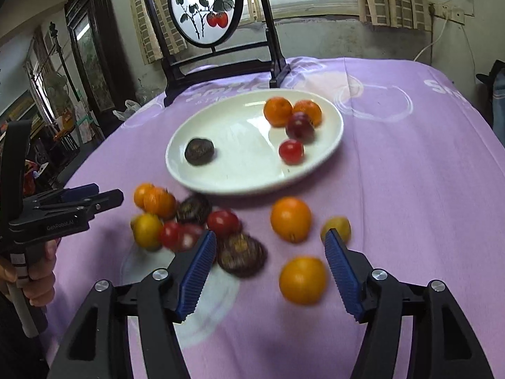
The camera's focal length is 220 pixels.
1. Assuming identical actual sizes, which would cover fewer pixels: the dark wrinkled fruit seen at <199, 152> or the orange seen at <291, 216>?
the dark wrinkled fruit
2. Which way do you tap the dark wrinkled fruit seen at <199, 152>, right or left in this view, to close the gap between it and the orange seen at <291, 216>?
right
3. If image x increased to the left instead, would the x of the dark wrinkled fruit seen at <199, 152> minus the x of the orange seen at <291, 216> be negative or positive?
positive
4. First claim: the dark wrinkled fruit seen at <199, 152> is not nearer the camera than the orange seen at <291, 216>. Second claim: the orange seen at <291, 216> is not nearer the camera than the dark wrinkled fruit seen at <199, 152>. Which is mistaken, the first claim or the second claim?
the second claim
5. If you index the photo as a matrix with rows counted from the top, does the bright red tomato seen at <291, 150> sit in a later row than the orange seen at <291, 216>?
no
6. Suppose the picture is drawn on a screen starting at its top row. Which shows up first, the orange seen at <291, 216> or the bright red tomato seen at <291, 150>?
the bright red tomato
